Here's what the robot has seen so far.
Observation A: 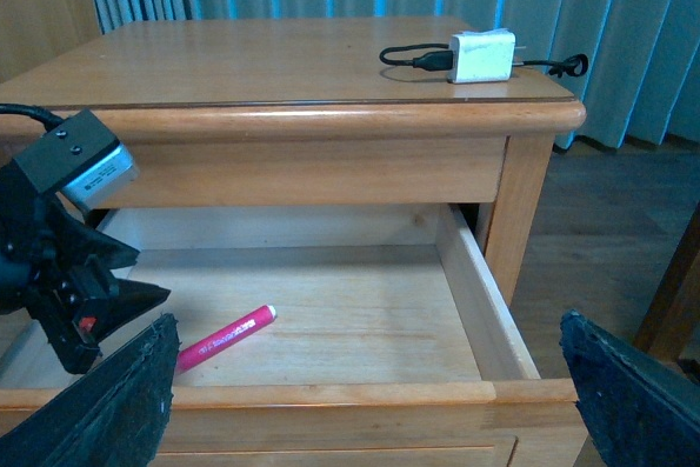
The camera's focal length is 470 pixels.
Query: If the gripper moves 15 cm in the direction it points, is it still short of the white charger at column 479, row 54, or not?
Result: Yes
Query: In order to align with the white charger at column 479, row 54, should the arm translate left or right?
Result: Easy: right.
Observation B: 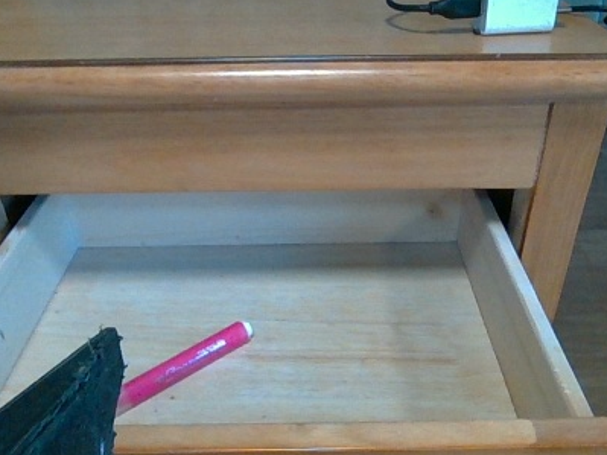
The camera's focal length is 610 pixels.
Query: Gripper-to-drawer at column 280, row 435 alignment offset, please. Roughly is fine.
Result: About 2 cm left and 13 cm down.
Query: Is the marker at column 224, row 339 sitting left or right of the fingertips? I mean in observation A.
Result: Left!
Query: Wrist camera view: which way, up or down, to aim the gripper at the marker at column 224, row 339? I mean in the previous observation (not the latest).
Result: Needs to go down.
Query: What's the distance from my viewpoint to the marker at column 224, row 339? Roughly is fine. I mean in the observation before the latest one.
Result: The marker at column 224, row 339 sits about 41 cm away.
